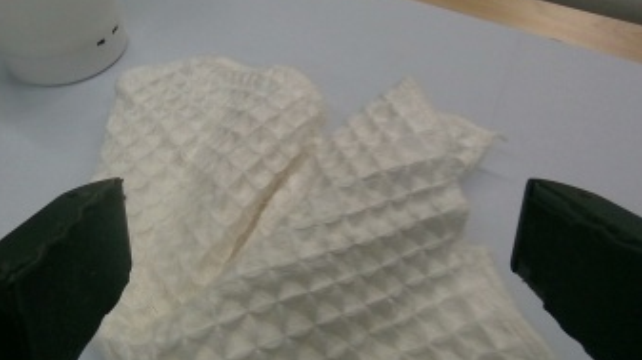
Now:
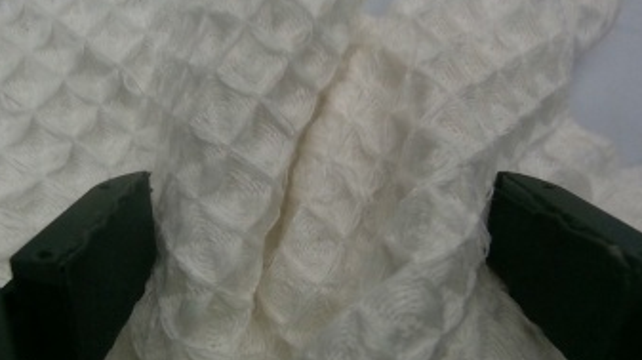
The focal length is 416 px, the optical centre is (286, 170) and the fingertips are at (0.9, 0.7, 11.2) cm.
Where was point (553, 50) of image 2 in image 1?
[430, 165]
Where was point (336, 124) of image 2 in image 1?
[287, 193]
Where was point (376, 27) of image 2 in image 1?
[320, 146]
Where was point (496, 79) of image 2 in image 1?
[379, 176]
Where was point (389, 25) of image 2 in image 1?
[330, 144]
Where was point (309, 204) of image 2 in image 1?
[261, 228]
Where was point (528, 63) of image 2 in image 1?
[410, 170]
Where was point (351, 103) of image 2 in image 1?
[298, 184]
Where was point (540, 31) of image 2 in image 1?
[424, 153]
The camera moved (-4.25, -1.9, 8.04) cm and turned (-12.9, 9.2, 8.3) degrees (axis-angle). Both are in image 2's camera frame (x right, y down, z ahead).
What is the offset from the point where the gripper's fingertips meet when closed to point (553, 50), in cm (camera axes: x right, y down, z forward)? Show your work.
In image 1: (430, 165)
Lens distortion: small
Corrected for the turn = (430, 165) rotated by (12.9, -9.2, -8.3) degrees = (353, 56)
Disparity in x = 353 - 553 = -200 px
Pixels from centre = 353 - 286 = 67 px
Depth = (focal length * move right - pixels from centre * move ahead) / disparity = (416 * (-4.25) - 67 * 8.04) / (-200) = (-1768 - 538.68) / (-200) = -2306.68 / (-200) = 11.5 cm
Right of the camera = (x - centre x) * depth / focal length = (553 - 286) * 11.5 / 416 = 7.4 cm
Down from the camera = (y - centre y) * depth / focal length = (50 - 170) * 11.5 / 416 = -3.3 cm
Offset = (right, down, depth) - fingertips = (7.4, -3.3, 11.5) - (0.9, 0.7, 11.2) = (6.5, -4.0, 0.3) cm
Between the fingers? no
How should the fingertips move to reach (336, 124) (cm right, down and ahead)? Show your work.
In image 1: (287, 193)
Lens distortion: small
Corrected for the turn = (287, 193) rotated by (12.9, -9.2, -8.3) degrees = (216, 103)
Disparity in x = 216 - 336 = -120 px
Pixels from centre = 216 - 286 = -70 px
Depth = (focal length * move right - pixels from centre * move ahead) / disparity = (416 * (-4.25) - (-70) * 8.04) / (-120) = (-1768 - (-562.8)) / (-120) = -1205.2 / (-120) = 10.0 cm
Right of the camera = (x - centre x) * depth / focal length = (336 - 286) * 10.0 / 416 = 1.2 cm
Down from the camera = (y - centre y) * depth / focal length = (124 - 170) * 10.0 / 416 = -1.1 cm
Offset = (right, down, depth) - fingertips = (1.2, -1.1, 10.0) - (0.9, 0.7, 11.2) = (0.3, -1.8, -1.2) cm
Between the fingers? no
